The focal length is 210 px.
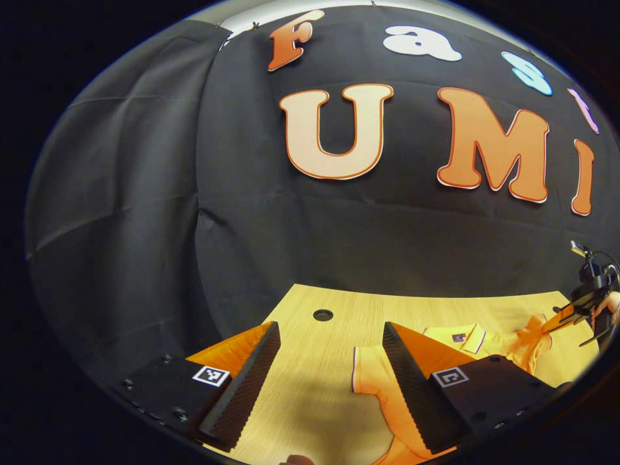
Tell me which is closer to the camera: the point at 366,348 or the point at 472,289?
the point at 366,348

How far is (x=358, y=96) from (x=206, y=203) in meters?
0.577

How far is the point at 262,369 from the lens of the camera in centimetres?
10.0

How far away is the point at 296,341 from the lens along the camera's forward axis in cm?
46.1

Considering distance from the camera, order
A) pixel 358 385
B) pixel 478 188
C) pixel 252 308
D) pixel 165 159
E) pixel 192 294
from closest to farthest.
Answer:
pixel 358 385
pixel 478 188
pixel 165 159
pixel 192 294
pixel 252 308

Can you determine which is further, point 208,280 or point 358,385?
point 208,280

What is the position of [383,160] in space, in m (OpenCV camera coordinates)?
(0.183, -0.211, 0.475)

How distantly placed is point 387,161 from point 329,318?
1.687 feet

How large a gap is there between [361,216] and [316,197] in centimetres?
14.3

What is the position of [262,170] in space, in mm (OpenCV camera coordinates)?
(-153, -222, 613)

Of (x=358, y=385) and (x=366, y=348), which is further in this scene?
(x=366, y=348)

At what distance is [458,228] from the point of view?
439 mm

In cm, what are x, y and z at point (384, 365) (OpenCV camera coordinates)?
(14.8, 31.9, 33.0)

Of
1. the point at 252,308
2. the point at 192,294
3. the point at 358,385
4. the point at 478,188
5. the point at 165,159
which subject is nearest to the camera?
the point at 358,385

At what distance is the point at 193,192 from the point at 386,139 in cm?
59.5

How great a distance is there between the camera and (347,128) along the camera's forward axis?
483 mm

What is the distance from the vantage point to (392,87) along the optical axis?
38.0 cm

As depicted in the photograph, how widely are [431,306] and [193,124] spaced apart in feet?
3.310

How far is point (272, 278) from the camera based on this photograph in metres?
0.707

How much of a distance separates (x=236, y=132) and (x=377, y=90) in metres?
0.441

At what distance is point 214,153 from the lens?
56.5 centimetres

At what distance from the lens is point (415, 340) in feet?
0.338

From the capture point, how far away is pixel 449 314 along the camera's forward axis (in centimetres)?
46.5
